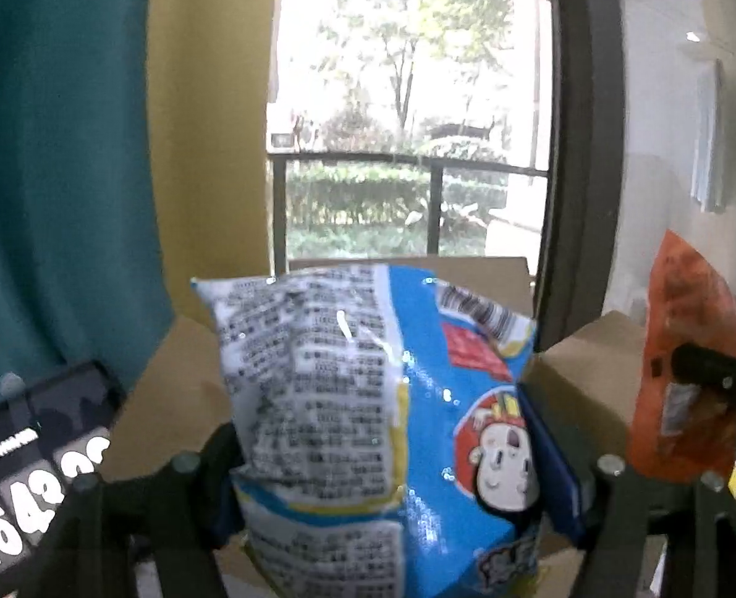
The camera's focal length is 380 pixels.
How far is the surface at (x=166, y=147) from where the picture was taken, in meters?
0.207 meters

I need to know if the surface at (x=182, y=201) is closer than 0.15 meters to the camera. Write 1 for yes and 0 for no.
0

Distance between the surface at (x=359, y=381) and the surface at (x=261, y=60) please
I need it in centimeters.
22.0 centimeters

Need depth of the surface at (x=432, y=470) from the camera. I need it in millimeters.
70 millimeters

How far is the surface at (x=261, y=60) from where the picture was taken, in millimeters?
199 millimeters

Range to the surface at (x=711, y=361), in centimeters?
13.4 centimeters

